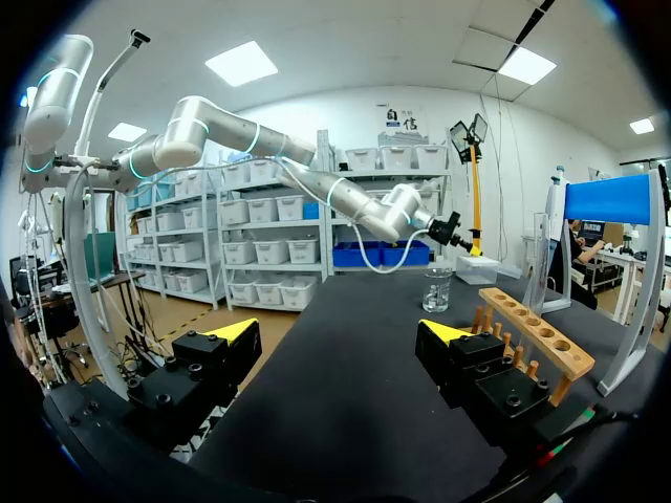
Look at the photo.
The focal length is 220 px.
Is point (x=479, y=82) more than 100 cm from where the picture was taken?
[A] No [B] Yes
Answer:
B
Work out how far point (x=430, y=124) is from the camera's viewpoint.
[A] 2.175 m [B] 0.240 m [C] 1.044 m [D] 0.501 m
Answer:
A
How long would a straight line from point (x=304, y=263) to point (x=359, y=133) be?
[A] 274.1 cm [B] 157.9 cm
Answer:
B
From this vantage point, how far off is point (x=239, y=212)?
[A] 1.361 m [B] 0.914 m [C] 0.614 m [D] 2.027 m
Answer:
D
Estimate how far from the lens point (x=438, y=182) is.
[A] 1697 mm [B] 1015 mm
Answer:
A
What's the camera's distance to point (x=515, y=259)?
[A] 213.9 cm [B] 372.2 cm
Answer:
A
